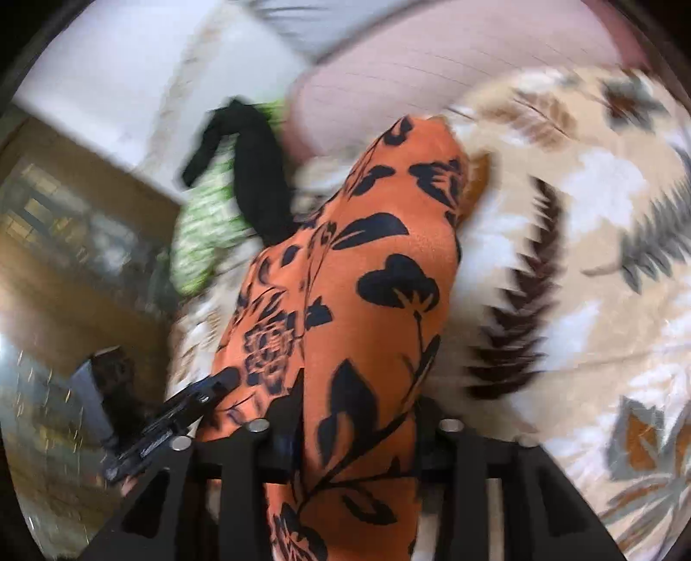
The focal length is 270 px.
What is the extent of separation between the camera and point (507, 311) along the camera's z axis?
0.594ft

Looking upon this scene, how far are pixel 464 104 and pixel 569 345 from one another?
0.349 meters

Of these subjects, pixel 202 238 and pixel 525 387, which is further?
pixel 202 238

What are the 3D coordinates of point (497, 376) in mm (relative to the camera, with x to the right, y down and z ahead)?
(106, 52, 164)

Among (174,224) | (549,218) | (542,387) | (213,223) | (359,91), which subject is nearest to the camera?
(542,387)

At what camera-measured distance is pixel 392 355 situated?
74 millimetres

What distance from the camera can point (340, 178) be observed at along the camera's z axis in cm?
41.1

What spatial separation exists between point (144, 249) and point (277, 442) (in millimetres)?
1327

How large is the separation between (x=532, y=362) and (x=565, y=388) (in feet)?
0.109

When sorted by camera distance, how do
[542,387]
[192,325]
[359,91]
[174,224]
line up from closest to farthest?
[542,387] < [359,91] < [192,325] < [174,224]

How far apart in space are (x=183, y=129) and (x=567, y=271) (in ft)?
4.031

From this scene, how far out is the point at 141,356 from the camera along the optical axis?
2.984ft

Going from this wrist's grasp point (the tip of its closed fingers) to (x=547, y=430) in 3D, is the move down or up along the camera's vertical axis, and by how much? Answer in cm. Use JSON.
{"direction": "down", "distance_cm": 4.6}

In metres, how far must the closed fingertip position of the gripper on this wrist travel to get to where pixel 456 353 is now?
0.104

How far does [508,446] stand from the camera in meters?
0.063

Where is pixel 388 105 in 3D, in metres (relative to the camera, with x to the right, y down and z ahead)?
(0.063, -0.331, 0.350)

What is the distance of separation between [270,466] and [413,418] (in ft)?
0.152

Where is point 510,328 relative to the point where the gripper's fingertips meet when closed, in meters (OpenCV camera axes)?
(0.119, -0.018, 0.044)

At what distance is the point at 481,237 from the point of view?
0.724 feet

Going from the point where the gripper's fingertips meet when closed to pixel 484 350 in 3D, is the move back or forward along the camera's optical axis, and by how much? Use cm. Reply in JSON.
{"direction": "forward", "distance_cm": 4.9}

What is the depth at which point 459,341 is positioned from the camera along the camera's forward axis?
196 millimetres

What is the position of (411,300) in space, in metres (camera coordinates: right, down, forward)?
(0.018, -0.001, 0.077)

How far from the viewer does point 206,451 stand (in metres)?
0.064

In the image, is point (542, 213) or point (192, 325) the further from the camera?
point (192, 325)

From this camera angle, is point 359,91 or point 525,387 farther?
point 359,91

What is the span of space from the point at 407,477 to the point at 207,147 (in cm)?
75.1

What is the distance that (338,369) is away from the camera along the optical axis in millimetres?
73
